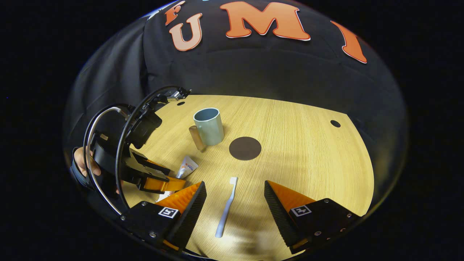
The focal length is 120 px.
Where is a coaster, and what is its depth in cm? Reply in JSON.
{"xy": [245, 148], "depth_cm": 29.8}
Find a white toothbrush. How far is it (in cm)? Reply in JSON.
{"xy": [226, 206], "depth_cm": 17.9}
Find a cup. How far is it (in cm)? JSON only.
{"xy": [208, 126], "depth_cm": 27.4}
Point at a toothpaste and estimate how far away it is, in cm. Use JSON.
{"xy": [186, 167], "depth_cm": 24.6}
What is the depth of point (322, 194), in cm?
16.1
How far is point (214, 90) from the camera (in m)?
0.647
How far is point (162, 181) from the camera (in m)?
0.148
